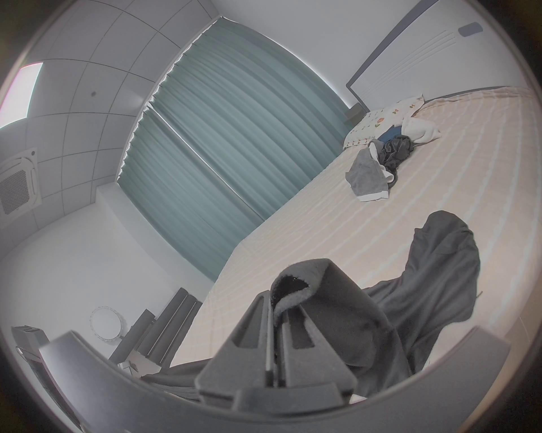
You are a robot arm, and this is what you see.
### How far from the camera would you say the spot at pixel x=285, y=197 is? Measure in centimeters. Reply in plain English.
The distance from the camera to the spot at pixel x=285, y=197 is 181.0 centimeters.

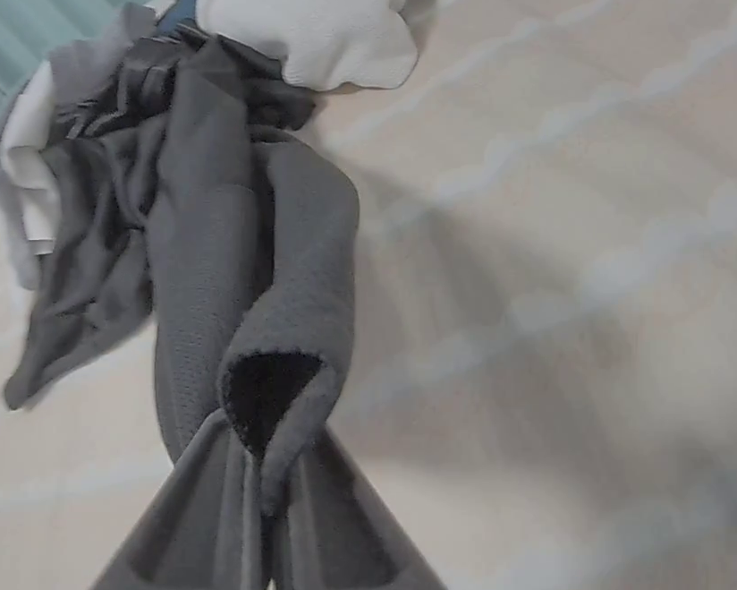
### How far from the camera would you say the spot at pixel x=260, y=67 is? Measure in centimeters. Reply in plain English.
The distance from the camera to the spot at pixel x=260, y=67 is 28.7 centimeters.

